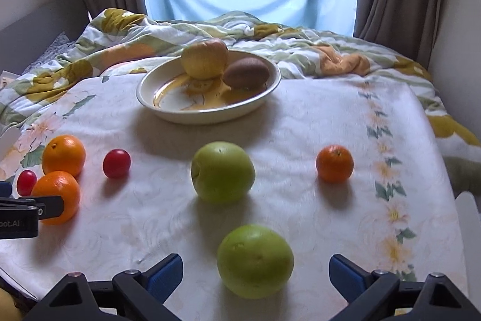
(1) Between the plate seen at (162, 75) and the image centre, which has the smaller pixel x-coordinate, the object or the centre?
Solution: the object
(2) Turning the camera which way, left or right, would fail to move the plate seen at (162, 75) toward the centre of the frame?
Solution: right
